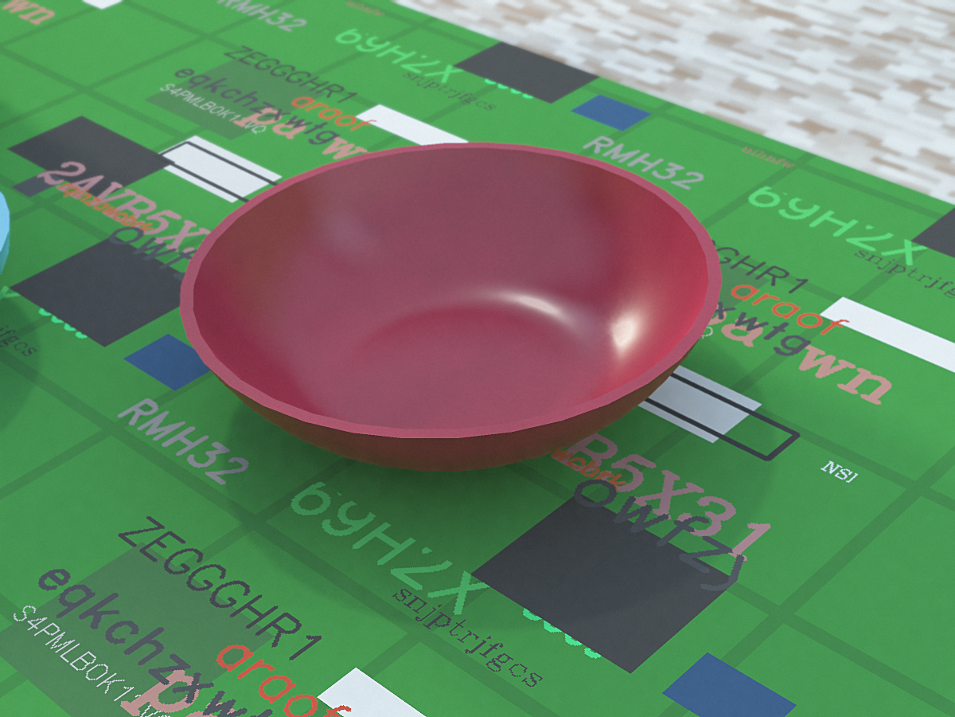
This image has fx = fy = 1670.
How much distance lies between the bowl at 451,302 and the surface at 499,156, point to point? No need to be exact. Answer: Approximately 4 cm
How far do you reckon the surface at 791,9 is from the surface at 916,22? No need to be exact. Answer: Approximately 16 cm
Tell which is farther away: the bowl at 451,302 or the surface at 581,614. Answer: The bowl at 451,302
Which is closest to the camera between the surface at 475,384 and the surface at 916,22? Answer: The surface at 475,384
